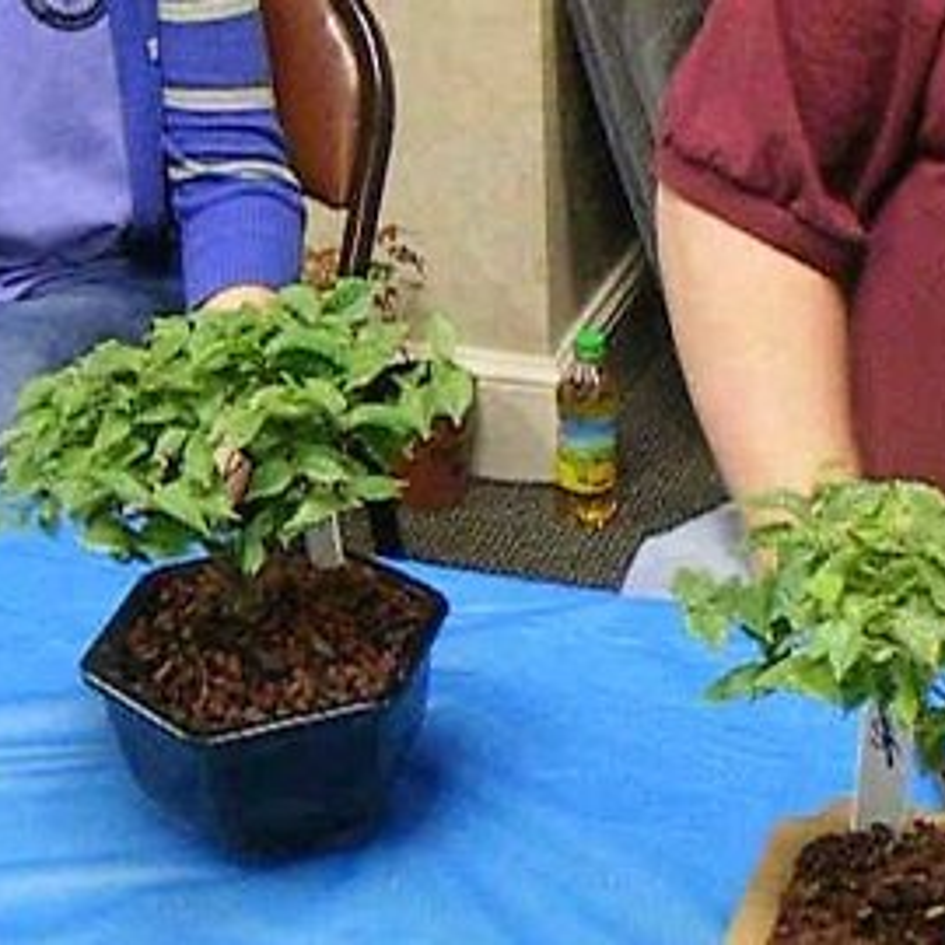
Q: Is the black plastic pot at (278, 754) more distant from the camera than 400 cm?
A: no
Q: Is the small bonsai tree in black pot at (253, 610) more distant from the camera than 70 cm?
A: yes
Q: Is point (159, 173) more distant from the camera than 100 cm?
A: yes
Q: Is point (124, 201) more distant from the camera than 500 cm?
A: no
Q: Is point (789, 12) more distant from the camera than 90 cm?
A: yes
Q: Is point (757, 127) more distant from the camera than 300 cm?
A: no
